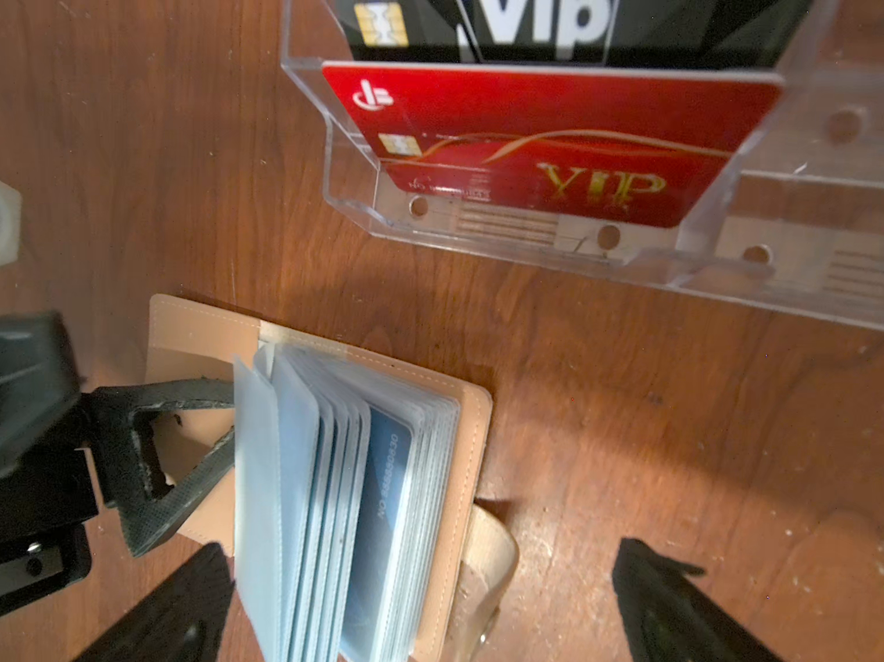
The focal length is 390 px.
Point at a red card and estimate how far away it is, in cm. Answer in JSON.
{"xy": [597, 143], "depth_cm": 8.2}
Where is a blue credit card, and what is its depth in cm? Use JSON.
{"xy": [387, 446], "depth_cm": 12.0}
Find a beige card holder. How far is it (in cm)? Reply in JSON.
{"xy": [197, 335], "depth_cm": 17.9}
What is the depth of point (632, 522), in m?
0.124
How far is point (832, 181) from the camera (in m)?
0.097
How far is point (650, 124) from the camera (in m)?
0.073
